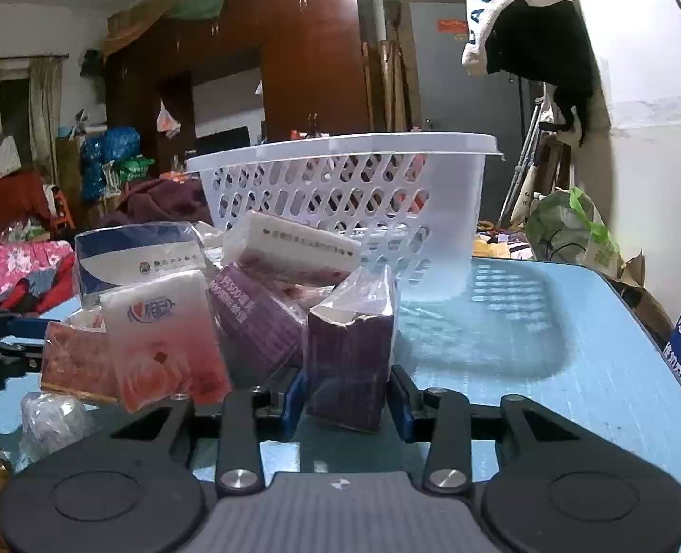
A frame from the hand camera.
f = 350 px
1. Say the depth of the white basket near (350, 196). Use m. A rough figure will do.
About 0.26 m.
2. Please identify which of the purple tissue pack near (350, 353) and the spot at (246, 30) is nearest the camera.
Going with the purple tissue pack near (350, 353).
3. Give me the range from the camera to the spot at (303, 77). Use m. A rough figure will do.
The depth is 2.23 m.
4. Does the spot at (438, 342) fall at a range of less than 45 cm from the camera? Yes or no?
Yes
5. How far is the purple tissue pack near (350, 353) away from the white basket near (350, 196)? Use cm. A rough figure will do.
Roughly 17 cm in a straight line.
